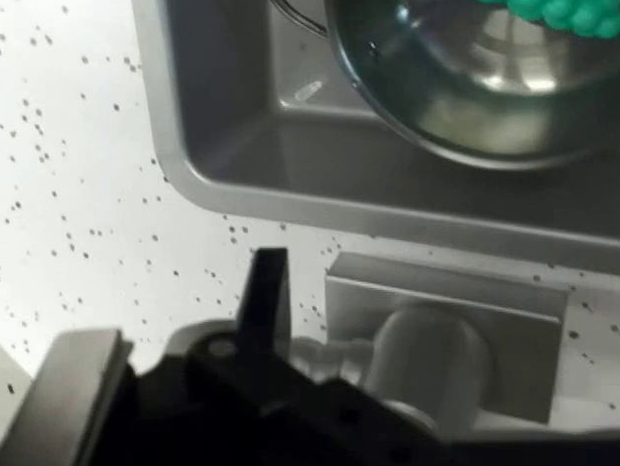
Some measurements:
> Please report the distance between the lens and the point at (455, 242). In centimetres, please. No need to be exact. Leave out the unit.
26
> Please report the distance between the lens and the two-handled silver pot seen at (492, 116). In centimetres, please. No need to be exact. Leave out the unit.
25
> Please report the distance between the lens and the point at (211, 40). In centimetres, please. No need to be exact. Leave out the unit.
30
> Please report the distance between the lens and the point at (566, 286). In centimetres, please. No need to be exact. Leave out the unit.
27
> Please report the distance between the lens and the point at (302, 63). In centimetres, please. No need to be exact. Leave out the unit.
32
